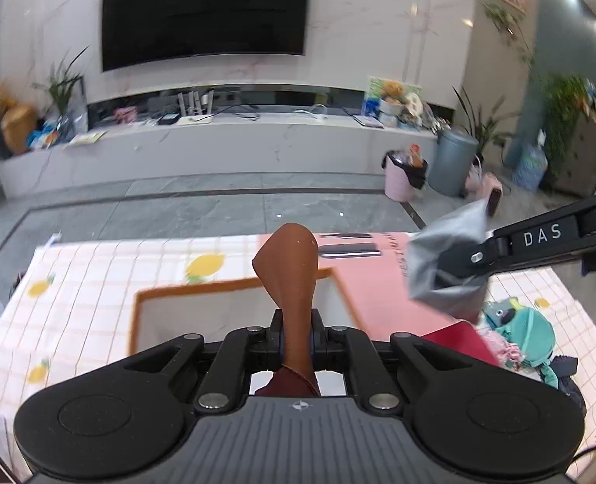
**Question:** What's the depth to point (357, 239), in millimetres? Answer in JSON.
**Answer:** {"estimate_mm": 505}

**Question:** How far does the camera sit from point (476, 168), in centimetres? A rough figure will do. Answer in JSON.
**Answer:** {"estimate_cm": 159}

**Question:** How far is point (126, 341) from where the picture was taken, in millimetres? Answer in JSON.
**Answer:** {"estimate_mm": 308}

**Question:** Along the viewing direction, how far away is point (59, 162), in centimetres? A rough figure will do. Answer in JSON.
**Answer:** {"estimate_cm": 127}

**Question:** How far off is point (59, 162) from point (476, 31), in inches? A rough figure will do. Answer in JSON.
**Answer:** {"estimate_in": 112}

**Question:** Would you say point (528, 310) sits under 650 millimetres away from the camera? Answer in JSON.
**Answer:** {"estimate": true}

